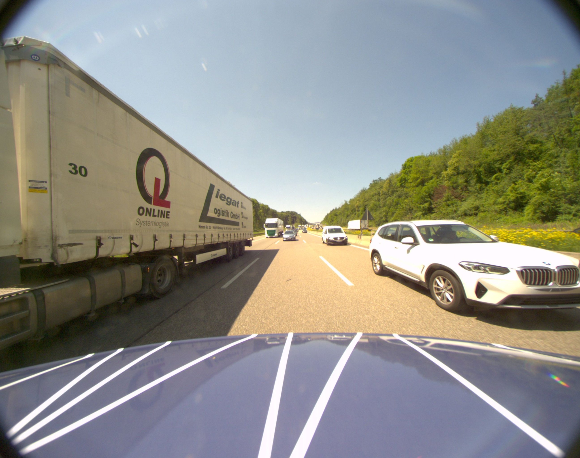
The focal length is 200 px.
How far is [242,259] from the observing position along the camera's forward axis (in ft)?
39.2

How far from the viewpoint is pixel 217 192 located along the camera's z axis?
8584 mm

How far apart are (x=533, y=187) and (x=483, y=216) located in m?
7.19

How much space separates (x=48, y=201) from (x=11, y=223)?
0.51 meters

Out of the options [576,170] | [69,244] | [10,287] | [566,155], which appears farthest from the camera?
[566,155]

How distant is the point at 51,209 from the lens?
2.68 meters

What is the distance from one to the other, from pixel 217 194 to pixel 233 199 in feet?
7.85

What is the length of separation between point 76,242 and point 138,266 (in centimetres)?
187

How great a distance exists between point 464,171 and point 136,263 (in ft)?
219

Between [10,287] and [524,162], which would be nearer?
[10,287]

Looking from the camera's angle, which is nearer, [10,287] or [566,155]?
[10,287]

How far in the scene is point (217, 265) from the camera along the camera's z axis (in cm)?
1018

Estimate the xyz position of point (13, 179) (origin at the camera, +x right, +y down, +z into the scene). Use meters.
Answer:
(-3.15, -0.59, 2.31)

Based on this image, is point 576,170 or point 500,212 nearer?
point 576,170

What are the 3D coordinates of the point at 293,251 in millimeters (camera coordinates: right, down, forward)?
(171, 1519, 15034)

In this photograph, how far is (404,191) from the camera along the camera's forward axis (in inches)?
2672

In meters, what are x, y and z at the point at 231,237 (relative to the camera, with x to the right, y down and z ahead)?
(-3.03, 0.32, 10.33)

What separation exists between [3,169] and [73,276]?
2713mm

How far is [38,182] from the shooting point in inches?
103

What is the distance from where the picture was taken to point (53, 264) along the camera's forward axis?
106 inches

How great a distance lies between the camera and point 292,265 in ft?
30.7

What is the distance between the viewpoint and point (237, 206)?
459 inches

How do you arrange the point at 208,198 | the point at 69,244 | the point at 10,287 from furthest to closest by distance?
the point at 208,198 → the point at 69,244 → the point at 10,287
